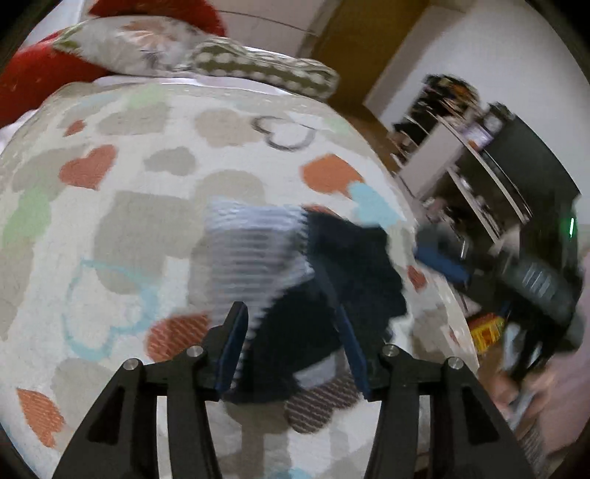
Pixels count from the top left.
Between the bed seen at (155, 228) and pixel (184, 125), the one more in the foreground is the bed seen at (155, 228).
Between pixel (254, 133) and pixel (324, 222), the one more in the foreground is pixel (324, 222).
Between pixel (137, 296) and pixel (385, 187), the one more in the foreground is pixel (137, 296).
